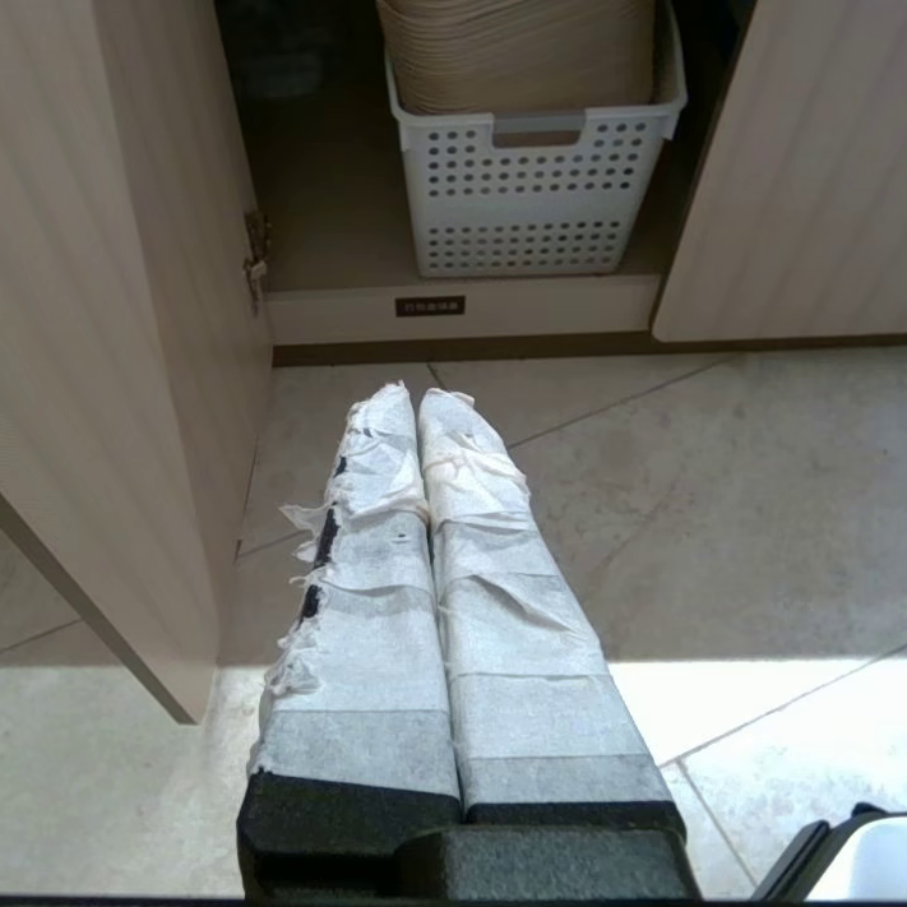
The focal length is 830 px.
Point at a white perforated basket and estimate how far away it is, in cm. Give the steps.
Pixel: (523, 208)
Edge pixels: (405, 176), (673, 130)
Apparent size = √((673 − 405)² + (176 − 130)²) = 272 px
True size ≈ 24.3 cm
Depth = focal length × true size / apparent size = 830 × 24.3 / 272 = 74.2 cm
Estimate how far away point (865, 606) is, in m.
0.743
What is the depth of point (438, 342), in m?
0.927
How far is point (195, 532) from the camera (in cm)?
64.3
